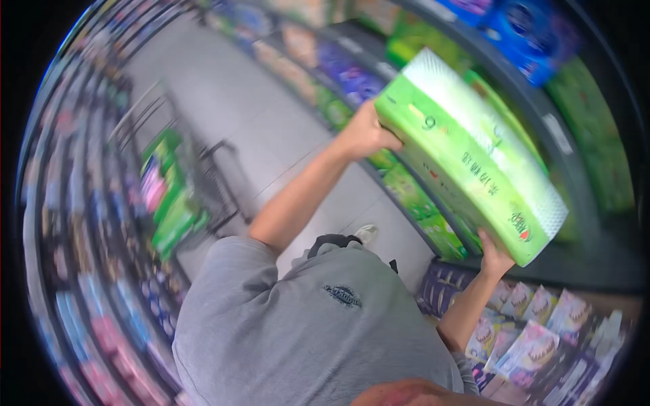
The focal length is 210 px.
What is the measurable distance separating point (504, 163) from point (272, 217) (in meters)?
0.319

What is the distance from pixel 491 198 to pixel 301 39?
125.5 cm

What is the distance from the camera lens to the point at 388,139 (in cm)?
24.3

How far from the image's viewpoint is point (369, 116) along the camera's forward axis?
251mm

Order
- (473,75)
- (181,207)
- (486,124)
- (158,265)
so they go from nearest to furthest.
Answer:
(486,124) < (473,75) < (181,207) < (158,265)

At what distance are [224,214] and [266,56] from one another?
1.311 metres

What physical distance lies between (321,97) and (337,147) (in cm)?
121.8

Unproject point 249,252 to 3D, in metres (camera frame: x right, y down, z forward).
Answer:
(-0.119, 0.056, 0.272)

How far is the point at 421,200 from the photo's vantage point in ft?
3.539

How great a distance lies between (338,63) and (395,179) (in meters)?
0.721

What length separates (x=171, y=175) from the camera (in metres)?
0.821

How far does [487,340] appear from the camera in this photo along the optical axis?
46.9 centimetres

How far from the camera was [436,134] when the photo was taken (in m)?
0.186

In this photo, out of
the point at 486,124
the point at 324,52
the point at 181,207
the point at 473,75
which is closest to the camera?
the point at 486,124

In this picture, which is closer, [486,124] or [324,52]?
[486,124]

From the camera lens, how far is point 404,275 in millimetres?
1552

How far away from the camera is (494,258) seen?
0.798 feet

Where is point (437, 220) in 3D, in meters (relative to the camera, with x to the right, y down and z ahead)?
(0.547, 0.043, 1.023)

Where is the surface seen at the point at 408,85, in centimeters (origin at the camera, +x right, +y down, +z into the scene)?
(7.8, -13.6, 18.3)

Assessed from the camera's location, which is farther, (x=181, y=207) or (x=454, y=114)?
(x=181, y=207)

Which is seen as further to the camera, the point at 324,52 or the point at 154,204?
the point at 324,52

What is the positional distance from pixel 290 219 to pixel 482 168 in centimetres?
26.9

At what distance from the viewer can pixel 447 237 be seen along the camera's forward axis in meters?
1.051
